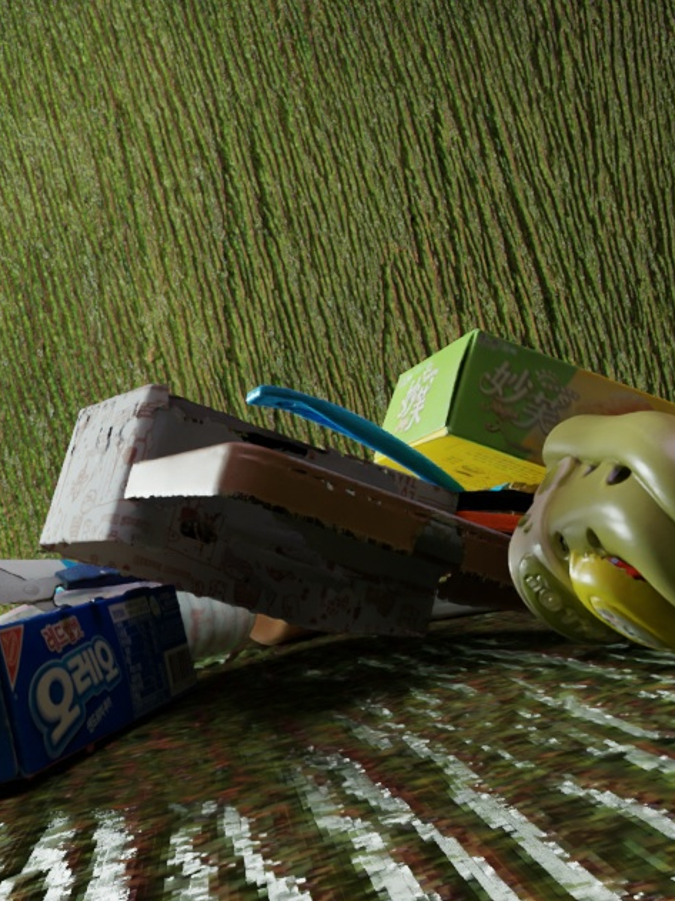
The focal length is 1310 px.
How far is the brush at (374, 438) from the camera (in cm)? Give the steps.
Edge pixels: (247, 393), (520, 514)
Physical size across the line of sight ≈ 17.9 cm
Apparent size = √((520 - 247)² + (514 - 393)²) = 299 px
Depth = focal length · physical size / apparent size = 1310 · 17.9 / 299 = 78.4 cm
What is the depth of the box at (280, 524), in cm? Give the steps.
Edge pixels: (60, 470), (522, 608)
Physical size across the line of sight ≈ 22.3 cm
Apparent size = √((522 - 60)² + (608 - 470)²) = 482 px
Depth = focal length · physical size / apparent size = 1310 · 22.3 / 482 = 60.6 cm
